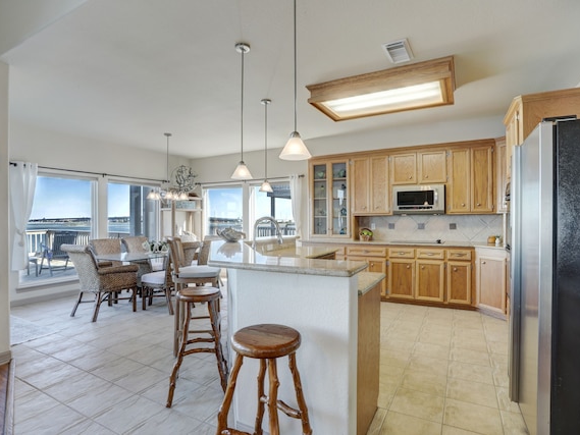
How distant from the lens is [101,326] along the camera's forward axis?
3744 mm

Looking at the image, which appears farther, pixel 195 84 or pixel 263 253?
pixel 195 84

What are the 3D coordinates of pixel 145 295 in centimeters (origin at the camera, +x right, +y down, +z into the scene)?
(-210, 114, 455)

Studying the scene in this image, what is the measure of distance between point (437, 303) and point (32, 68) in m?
5.43

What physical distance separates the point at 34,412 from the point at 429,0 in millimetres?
3747

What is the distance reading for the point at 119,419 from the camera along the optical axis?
6.55ft

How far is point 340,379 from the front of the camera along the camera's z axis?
1539 mm

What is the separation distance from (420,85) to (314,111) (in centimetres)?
153

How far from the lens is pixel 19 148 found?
15.4 feet

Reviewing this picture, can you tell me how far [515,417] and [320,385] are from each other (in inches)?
55.3

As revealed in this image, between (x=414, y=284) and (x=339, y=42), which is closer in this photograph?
(x=339, y=42)

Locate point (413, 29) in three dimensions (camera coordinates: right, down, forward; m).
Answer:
(0.92, -1.41, 2.26)

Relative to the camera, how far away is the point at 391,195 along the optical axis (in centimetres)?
480

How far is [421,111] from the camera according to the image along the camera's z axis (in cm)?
410

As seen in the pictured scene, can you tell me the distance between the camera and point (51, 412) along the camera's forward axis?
209 centimetres

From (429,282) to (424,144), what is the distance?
2.09 metres

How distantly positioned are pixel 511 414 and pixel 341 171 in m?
3.98

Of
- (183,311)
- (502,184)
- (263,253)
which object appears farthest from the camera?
(502,184)

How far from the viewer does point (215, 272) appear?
3270 millimetres

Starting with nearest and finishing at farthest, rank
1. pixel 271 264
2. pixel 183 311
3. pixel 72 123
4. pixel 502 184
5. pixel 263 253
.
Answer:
1. pixel 271 264
2. pixel 263 253
3. pixel 183 311
4. pixel 502 184
5. pixel 72 123

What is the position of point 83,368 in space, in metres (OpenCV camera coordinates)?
(-1.77, 1.29, 2.69)

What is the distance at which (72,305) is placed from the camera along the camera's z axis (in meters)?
4.73

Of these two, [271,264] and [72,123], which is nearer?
[271,264]
